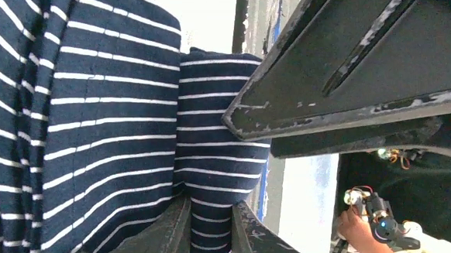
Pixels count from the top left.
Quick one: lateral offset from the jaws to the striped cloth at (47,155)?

left 3.8 centimetres

